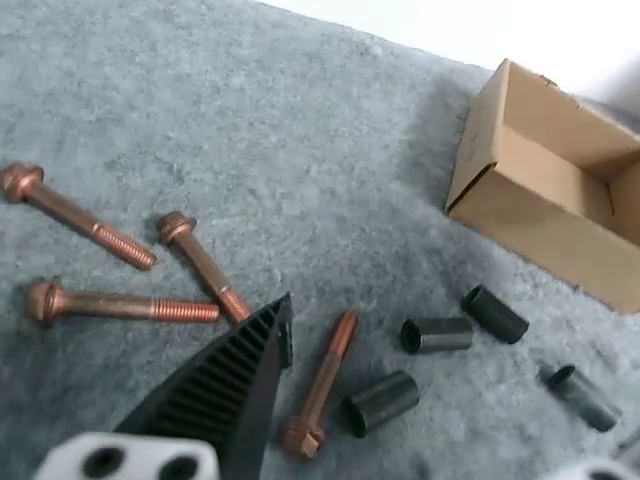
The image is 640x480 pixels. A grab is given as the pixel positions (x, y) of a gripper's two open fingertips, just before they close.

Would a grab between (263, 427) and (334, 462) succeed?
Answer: Yes

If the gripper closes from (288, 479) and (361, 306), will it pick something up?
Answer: Yes

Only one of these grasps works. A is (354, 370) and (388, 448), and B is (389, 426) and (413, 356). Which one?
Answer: A

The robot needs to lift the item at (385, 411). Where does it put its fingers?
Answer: [[355, 363], [401, 446]]

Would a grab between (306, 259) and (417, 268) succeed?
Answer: No

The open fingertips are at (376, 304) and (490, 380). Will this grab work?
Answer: Yes

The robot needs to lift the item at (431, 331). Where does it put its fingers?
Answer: [[423, 306], [448, 375]]

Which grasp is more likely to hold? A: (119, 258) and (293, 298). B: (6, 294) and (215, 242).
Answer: B

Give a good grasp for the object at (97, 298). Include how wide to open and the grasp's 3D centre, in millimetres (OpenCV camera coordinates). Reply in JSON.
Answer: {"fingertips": [[11, 317], [227, 261]], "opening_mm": 90, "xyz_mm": [-83, 20, 199]}

